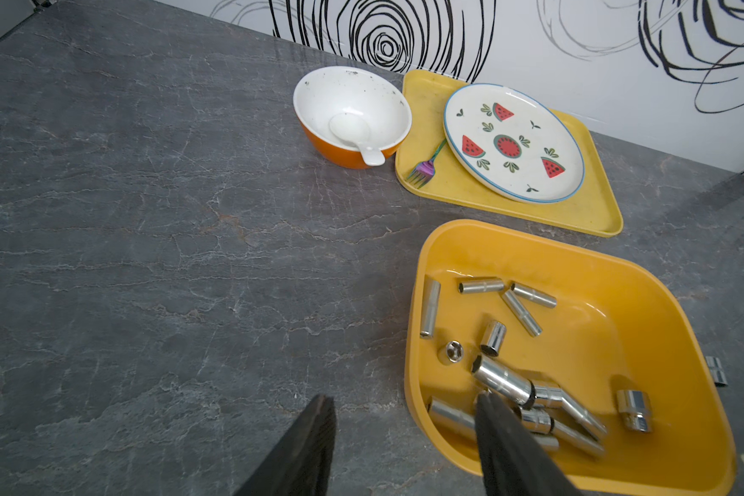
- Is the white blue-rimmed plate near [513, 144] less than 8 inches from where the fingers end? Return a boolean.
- False
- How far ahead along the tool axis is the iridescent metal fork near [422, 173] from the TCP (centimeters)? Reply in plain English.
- The forward offset of the iridescent metal fork near [422, 173] from the gripper's fingertips along the approach axis is 26.8 centimeters.
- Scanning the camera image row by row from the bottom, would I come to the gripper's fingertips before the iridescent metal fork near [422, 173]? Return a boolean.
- True.
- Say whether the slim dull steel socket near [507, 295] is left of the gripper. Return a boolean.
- False
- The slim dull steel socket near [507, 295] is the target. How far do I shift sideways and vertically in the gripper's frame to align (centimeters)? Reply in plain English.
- The alignment correction needed for the slim dull steel socket near [507, 295] in the gripper frame is 10.1 centimeters to the right and 8.0 centimeters down.
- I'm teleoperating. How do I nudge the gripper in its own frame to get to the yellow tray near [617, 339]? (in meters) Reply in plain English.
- The hand-frame displacement from the fingertips to the yellow tray near [617, 339] is 0.219 meters to the right, 0.124 meters down and 0.157 meters forward.
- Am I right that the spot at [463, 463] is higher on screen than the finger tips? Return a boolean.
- False.
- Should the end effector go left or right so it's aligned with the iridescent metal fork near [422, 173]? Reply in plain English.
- To reach the iridescent metal fork near [422, 173], the hand has to go right.
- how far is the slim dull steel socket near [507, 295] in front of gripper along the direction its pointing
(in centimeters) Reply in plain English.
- Along where the gripper points, the separation between its tips and the slim dull steel socket near [507, 295] is 16.6 centimeters.
